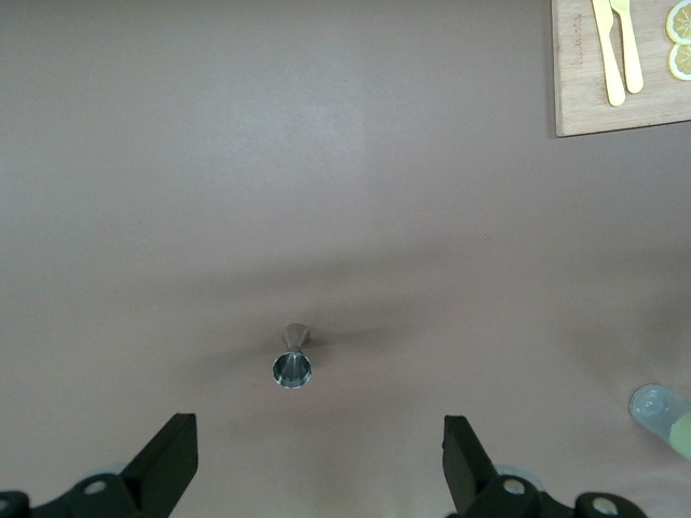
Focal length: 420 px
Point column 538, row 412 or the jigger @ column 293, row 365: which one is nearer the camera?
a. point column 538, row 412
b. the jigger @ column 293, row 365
b. the jigger @ column 293, row 365

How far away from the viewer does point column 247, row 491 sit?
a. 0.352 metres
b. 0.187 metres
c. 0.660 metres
c. 0.660 metres

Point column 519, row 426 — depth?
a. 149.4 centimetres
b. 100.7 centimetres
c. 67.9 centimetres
c. 67.9 centimetres

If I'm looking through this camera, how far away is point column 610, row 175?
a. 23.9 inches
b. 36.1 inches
a. 23.9 inches

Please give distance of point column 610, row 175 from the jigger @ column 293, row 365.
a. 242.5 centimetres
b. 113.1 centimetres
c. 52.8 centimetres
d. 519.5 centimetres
c. 52.8 centimetres

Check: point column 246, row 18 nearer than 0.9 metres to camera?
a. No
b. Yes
b. Yes

